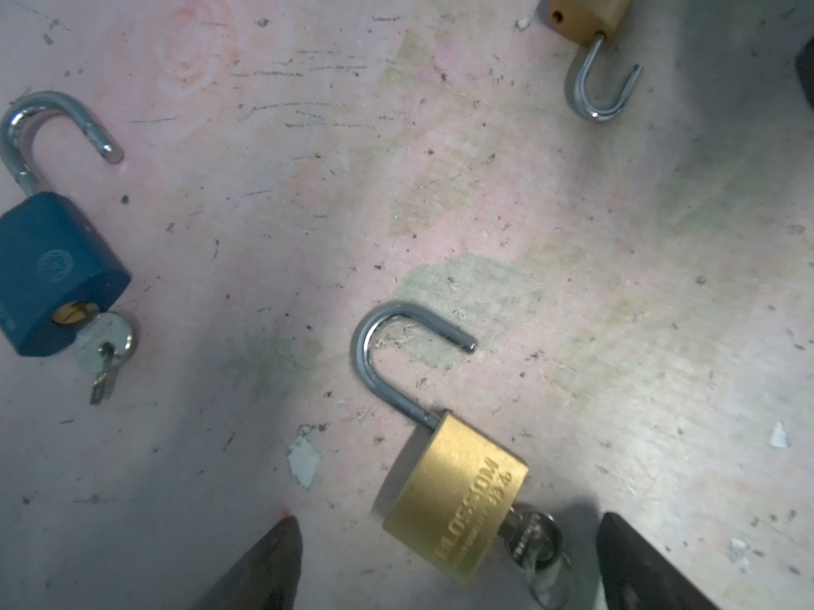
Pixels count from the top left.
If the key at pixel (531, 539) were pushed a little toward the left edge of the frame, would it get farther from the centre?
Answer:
no
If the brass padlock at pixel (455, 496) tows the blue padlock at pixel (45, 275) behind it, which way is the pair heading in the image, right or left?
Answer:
right
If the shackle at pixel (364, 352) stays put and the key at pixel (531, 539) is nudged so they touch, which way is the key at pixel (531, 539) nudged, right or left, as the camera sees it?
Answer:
left
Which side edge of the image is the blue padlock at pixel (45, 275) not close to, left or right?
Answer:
right
